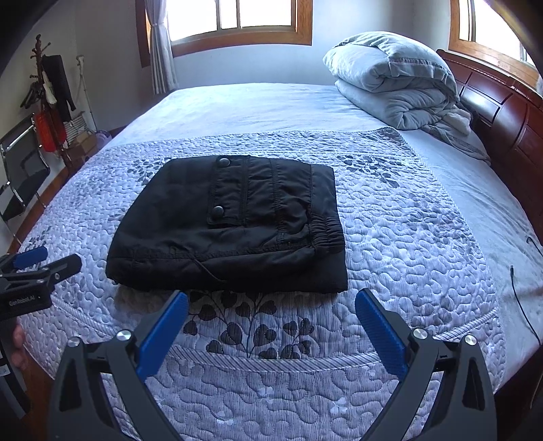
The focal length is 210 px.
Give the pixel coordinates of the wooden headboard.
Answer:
(502, 112)

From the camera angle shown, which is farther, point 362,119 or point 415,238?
point 362,119

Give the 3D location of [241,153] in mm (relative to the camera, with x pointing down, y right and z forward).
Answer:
(-212, -83, 537)

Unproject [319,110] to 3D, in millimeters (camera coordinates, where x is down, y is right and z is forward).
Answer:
(-533, 209, 793)

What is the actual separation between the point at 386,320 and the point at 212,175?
281mm

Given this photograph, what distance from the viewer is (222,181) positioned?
284mm

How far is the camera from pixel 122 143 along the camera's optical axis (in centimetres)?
67.0

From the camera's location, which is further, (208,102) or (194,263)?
(208,102)

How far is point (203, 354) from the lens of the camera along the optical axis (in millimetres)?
213

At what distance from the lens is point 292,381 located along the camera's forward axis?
0.19 metres

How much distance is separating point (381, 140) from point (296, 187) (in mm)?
513

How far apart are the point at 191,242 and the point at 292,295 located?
14.3 cm

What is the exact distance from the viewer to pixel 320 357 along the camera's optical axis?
0.697 feet

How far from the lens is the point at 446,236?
12.15 inches

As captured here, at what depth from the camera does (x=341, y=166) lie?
0.48 metres

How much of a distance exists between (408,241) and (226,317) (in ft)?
1.03

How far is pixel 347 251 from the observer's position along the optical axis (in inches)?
11.81

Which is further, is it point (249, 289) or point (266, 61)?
point (266, 61)
